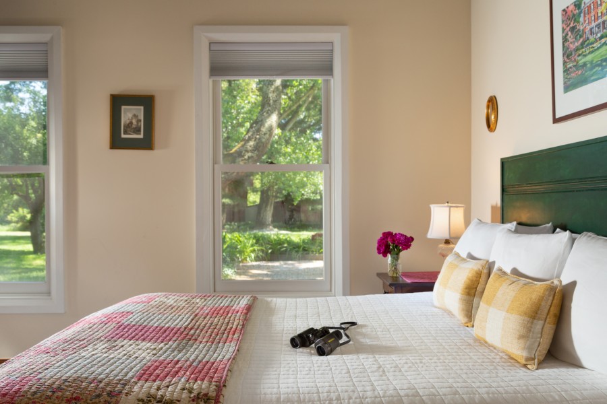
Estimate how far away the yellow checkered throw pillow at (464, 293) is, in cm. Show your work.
Opposite edges: (485, 259), (463, 325)
True size: about 28.6 cm
Apparent size = sqrt((485 - 463)^2 + (325 - 259)^2) = 70 px
Focal length: about 460 px
Distance = focal length * true size / apparent size = 460 * 28.6 / 70 = 187.9 cm
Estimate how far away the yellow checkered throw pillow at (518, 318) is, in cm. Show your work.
Opposite edges: (557, 278), (529, 369)
True size: about 29.9 cm
Apparent size = sqrt((557 - 529)^2 + (369 - 278)^2) = 95 px
Distance = focal length * true size / apparent size = 460 * 29.9 / 95 = 144.8 cm
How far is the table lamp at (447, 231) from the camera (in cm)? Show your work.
Opposite edges: (446, 202), (446, 256)
True size: about 34.0 cm
Apparent size = 256 - 202 = 54 px
Distance = focal length * true size / apparent size = 460 * 34.0 / 54 = 289.6 cm
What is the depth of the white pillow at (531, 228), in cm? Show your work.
Opposite edges: (514, 229), (554, 228)
True size: about 18.2 cm
Apparent size = sqrt((554 - 514)^2 + (229 - 228)^2) = 40 px
Distance = focal length * true size / apparent size = 460 * 18.2 / 40 = 209.3 cm
